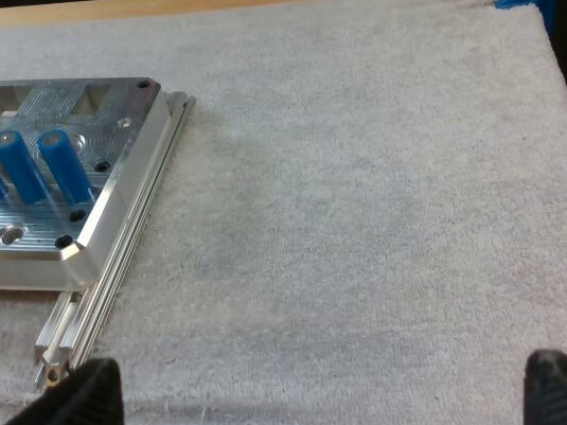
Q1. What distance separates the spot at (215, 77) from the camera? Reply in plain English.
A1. The spot at (215, 77) has a depth from the camera of 60.3 cm.

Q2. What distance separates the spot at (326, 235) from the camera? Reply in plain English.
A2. The spot at (326, 235) has a depth from the camera of 44.5 cm.

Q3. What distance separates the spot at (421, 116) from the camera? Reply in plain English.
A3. The spot at (421, 116) has a depth from the camera of 52.4 cm.

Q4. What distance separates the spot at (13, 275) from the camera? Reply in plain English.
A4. The spot at (13, 275) has a depth from the camera of 40.9 cm.

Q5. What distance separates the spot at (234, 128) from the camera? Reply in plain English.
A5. The spot at (234, 128) has a depth from the camera of 54.5 cm.

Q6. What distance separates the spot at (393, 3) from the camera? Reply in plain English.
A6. The spot at (393, 3) has a depth from the camera of 65.6 cm.

